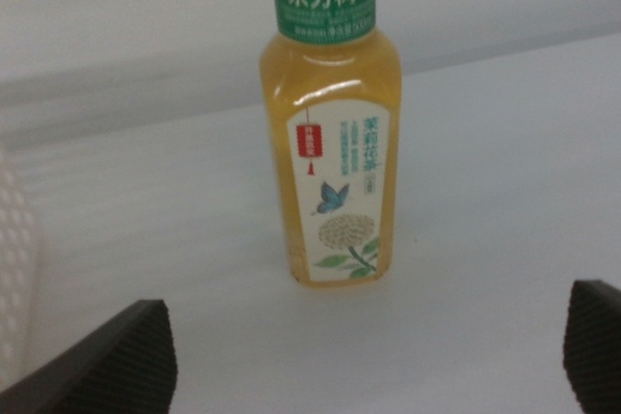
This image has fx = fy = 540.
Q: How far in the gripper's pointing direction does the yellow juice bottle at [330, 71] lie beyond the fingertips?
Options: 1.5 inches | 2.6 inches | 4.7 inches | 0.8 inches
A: 4.7 inches
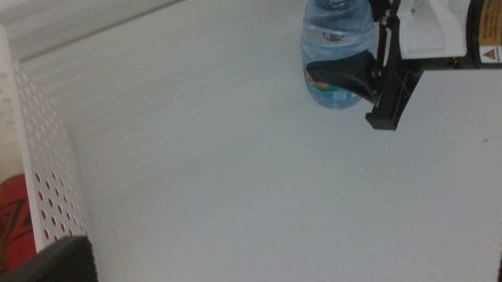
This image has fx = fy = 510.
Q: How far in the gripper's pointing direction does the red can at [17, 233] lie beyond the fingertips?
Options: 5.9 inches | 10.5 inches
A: 10.5 inches
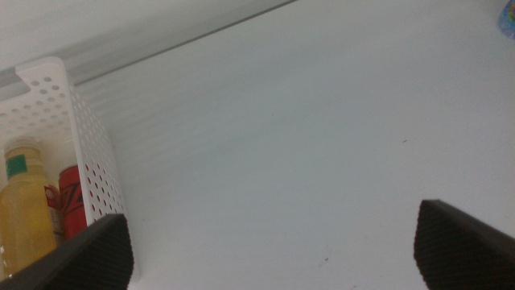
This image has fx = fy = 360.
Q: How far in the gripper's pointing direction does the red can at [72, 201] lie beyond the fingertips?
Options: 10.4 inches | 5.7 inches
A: 10.4 inches
